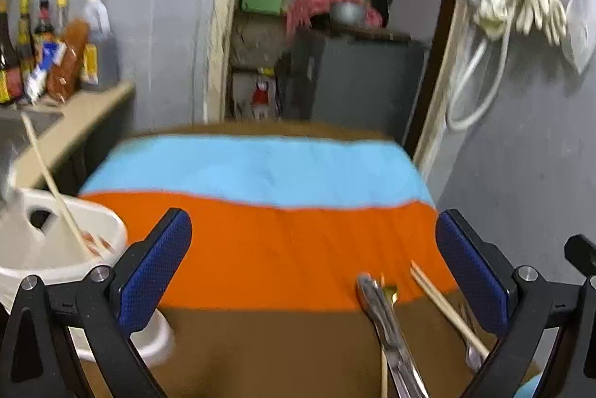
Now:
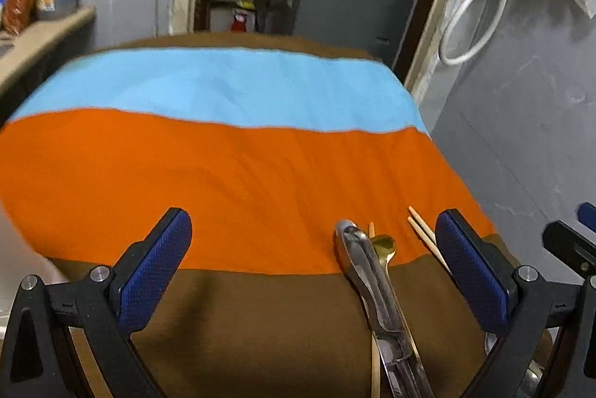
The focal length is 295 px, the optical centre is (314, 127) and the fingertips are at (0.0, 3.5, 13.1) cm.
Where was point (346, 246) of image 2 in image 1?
[364, 291]
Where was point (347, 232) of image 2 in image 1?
[365, 282]
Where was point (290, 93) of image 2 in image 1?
[318, 175]
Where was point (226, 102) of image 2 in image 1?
[268, 185]
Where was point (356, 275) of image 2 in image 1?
[370, 310]
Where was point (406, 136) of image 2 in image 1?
[412, 208]
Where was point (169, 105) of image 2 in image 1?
[225, 189]
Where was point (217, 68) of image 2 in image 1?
[258, 155]
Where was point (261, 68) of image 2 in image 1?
[295, 154]
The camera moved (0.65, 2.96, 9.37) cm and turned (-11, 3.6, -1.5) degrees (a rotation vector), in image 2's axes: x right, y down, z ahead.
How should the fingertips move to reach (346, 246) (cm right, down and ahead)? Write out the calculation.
Match in image 1: (364, 291)
Lens distortion: too large to triangulate
Depth ≈ 18.6 cm
Right of the camera ≈ 2.2 cm
Down from the camera ≈ 8.0 cm
Offset = (right, down, depth) − fingertips = (2.2, 8.0, 18.6) − (0.0, 3.5, 13.1) = (2.2, 4.5, 5.5) cm
Between the fingers? no
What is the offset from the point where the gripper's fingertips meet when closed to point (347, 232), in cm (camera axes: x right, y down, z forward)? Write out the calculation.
Match in image 1: (365, 282)
Lens distortion: too large to triangulate
Depth ≈ 19.5 cm
Right of the camera ≈ 2.4 cm
Down from the camera ≈ 7.3 cm
Offset = (right, down, depth) − fingertips = (2.4, 7.3, 19.5) − (0.0, 3.5, 13.1) = (2.4, 3.8, 6.4) cm
Between the fingers? no
